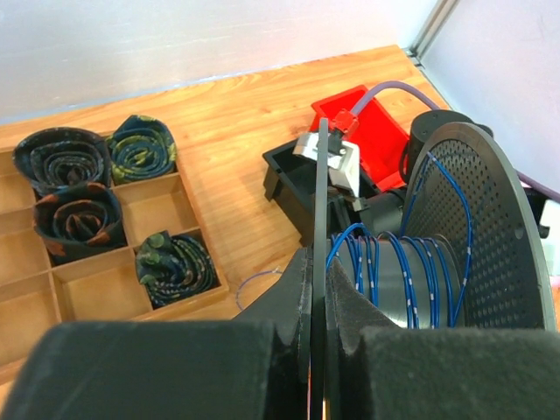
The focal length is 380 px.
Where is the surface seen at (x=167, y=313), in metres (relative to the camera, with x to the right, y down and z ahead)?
(-0.126, 0.118, 0.444)

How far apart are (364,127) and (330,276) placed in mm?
606

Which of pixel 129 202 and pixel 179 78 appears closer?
pixel 129 202

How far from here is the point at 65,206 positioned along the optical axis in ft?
1.513

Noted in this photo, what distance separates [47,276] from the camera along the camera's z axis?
17.44 inches

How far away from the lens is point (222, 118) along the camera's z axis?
647mm

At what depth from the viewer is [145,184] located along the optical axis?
51.6 cm

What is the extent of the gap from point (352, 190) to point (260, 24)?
1.329 ft

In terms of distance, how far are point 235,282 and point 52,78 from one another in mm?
370

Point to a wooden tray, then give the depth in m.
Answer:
(149, 210), 0.540 m

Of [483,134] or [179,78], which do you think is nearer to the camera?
[483,134]

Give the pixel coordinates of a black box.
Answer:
(289, 175)

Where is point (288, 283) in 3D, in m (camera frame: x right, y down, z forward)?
(0.003, 0.021, 0.107)

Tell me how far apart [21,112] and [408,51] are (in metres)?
0.784

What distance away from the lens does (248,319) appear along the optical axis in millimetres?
82

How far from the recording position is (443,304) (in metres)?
0.144

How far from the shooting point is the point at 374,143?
26.49 inches

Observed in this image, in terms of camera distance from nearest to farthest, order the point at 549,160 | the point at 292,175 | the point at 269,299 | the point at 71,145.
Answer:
the point at 269,299 < the point at 71,145 < the point at 292,175 < the point at 549,160

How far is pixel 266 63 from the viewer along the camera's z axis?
0.713 m
